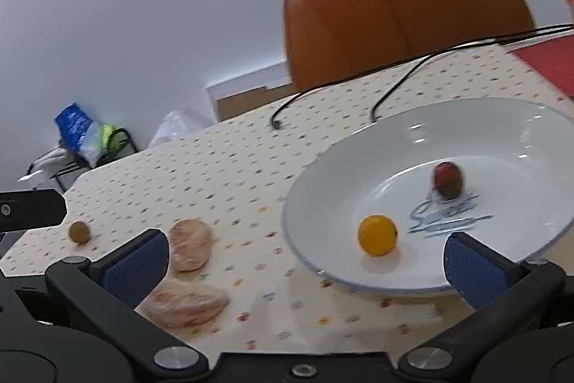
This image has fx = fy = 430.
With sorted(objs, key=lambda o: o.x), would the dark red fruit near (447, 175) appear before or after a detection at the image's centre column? After
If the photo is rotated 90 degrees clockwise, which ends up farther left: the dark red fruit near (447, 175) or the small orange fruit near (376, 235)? The small orange fruit
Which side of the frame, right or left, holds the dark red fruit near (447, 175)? Right
